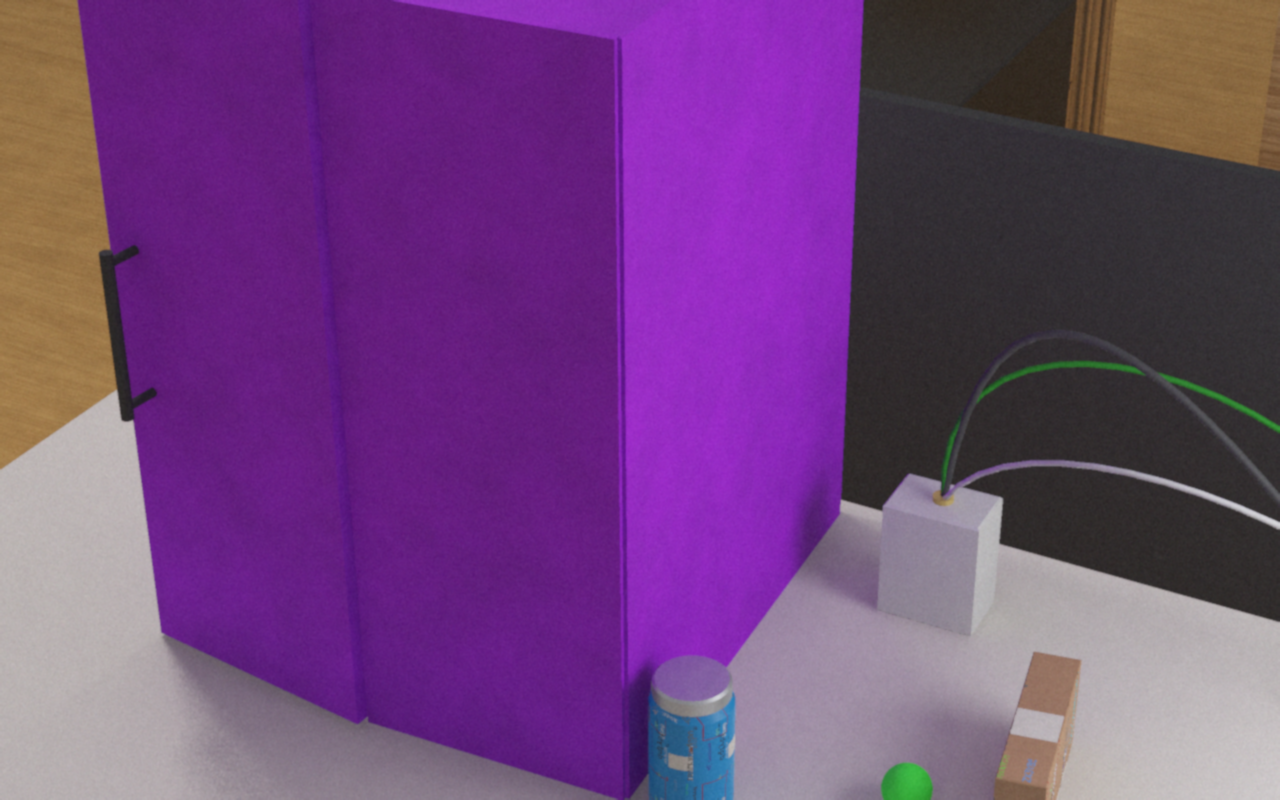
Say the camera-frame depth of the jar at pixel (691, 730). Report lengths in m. Approximately 1.77 metres
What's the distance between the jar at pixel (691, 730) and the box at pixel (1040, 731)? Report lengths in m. Approximately 0.26 metres
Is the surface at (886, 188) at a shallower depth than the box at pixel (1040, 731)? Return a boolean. False
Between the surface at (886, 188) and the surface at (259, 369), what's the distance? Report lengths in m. Approximately 0.78 metres
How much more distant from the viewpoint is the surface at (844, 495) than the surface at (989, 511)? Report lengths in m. Approximately 0.54 metres
